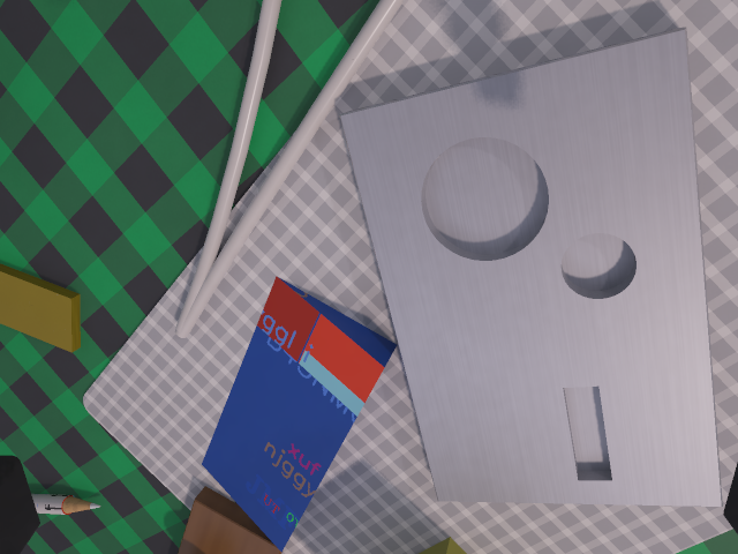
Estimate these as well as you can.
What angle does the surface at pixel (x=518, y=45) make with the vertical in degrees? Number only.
90
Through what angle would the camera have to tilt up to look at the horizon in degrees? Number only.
62
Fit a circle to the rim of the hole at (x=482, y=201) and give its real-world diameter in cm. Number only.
3.8
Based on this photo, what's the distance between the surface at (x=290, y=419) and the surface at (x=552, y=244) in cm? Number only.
12.2
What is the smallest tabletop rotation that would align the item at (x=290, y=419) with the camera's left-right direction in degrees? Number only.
66
